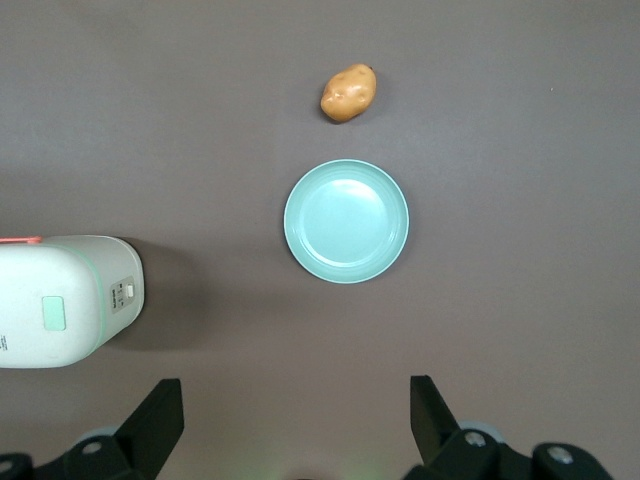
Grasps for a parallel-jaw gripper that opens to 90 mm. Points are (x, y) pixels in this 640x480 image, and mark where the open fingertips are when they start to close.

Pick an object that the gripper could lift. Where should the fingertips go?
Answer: [[335, 71], [363, 120]]

